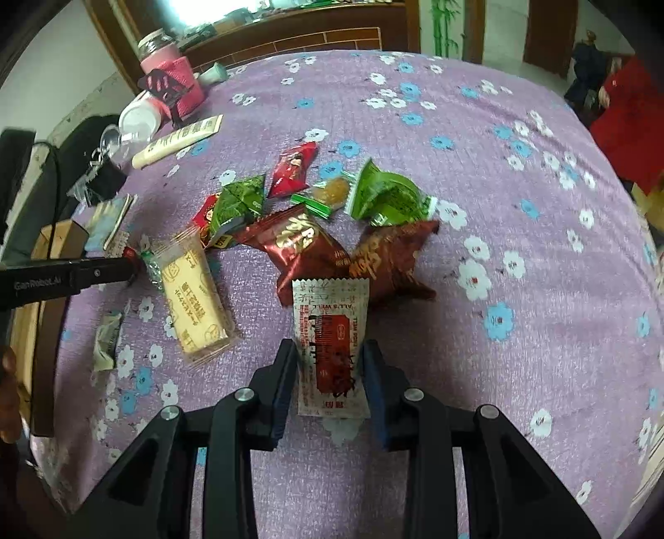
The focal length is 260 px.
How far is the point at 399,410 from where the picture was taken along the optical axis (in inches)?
2.84

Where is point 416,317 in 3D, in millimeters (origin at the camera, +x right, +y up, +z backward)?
(48, -21, -134)

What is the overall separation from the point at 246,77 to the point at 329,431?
0.501 m

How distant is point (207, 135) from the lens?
0.827 feet

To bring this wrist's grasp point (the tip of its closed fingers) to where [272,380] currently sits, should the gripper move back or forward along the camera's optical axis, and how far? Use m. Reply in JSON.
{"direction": "back", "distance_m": 0.044}

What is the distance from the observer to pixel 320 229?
13.8cm

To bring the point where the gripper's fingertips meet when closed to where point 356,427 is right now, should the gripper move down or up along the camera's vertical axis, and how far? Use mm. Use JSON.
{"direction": "down", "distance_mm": 39}

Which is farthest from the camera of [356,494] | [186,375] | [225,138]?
[225,138]

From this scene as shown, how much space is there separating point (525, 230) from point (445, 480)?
17.3 centimetres

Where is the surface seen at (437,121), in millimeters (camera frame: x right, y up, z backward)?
(109, 159, -204)

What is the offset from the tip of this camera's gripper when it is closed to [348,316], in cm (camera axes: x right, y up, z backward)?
(0.7, 2.1, 1.8)

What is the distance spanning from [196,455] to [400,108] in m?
0.314

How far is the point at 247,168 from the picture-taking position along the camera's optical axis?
20.9 cm

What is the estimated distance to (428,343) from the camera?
0.127m

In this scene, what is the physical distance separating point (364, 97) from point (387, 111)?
4.4cm

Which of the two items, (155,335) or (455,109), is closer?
(155,335)

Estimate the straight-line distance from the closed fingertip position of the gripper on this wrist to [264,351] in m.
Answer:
0.040

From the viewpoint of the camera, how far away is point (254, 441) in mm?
65

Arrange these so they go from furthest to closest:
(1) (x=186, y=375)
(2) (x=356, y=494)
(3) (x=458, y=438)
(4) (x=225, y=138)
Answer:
1. (4) (x=225, y=138)
2. (1) (x=186, y=375)
3. (2) (x=356, y=494)
4. (3) (x=458, y=438)

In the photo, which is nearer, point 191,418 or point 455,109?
point 191,418

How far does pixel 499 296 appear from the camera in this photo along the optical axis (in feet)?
0.422

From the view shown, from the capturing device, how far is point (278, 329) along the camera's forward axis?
0.143 m

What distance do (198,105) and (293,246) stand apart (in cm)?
39.8

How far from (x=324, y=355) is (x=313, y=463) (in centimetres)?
6.2

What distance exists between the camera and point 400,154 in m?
0.188

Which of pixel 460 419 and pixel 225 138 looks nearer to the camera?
pixel 460 419

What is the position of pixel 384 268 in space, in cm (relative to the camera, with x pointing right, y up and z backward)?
(2.5, 0.5, -11.6)
